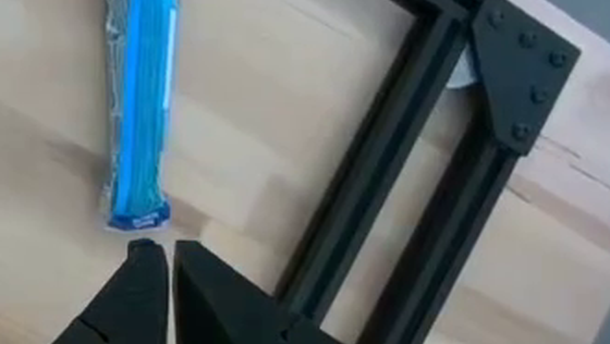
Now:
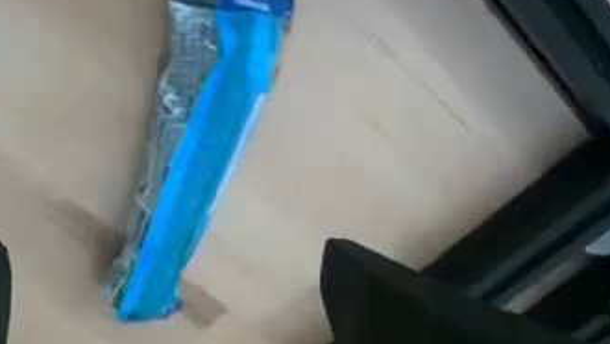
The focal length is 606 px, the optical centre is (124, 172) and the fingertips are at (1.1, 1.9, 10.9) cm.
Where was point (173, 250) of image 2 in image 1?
[145, 143]
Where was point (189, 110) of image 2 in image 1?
[125, 27]
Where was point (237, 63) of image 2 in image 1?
out of view
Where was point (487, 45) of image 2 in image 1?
out of view
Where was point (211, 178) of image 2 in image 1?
[156, 74]
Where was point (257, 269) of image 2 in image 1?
[224, 175]
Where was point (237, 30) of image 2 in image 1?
out of view
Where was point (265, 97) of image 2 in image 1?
[176, 12]
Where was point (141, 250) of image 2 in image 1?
[122, 141]
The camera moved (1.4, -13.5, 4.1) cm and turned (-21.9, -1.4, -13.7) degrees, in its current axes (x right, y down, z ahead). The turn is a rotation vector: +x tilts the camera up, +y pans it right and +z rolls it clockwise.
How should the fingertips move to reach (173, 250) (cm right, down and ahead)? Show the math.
Same point in image 1: (145, 143)
Lens distortion: small
Corrected for the turn = (145, 143) rotated by (21.9, 1.4, 13.7) degrees = (199, -95)
Parallax in y = -95 - 250 = -345 px
Pixels from centre = -95 - 172 = -267 px
Depth = (focal length × move down - pixels from centre × move ahead) / parallax = (606 × (-13.5) - (-267) × 4.1) / (-345) = (-8181 - (-1094.7)) / (-345) = -7086.3 / (-345) = 20.5 cm
Right of the camera = (x - centre x) × depth / focal length = (173 - 124) × 20.5 / 606 = 1.7 cm
Down from the camera = (y - centre y) × depth / focal length = (250 - 172) × 20.5 / 606 = 2.6 cm
Offset = (right, down, depth) - fingertips = (1.7, 2.6, 20.5) - (1.1, 1.9, 10.9) = (0.6, 0.7, 9.6) cm
Between the fingers? no
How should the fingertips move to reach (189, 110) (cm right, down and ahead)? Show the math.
Same point in image 1: (125, 27)
Lens distortion: small
Corrected for the turn = (125, 27) rotated by (21.9, 1.4, 13.7) degrees = (214, -248)
Parallax in y = -248 - 110 = -358 px
Pixels from centre = -248 - 172 = -420 px
Depth = (focal length × move down - pixels from centre × move ahead) / parallax = (606 × (-13.5) - (-420) × 4.1) / (-358) = (-8181 - (-1722)) / (-358) = -6459 / (-358) = 18.0 cm
Right of the camera = (x - centre x) × depth / focal length = (189 - 124) × 18.0 / 606 = 1.9 cm
Down from the camera = (y - centre y) × depth / focal length = (110 - 172) × 18.0 / 606 = -1.8 cm
Offset = (right, down, depth) - fingertips = (1.9, -1.8, 18.0) - (1.1, 1.9, 10.9) = (0.8, -3.7, 7.1) cm
Between the fingers? no
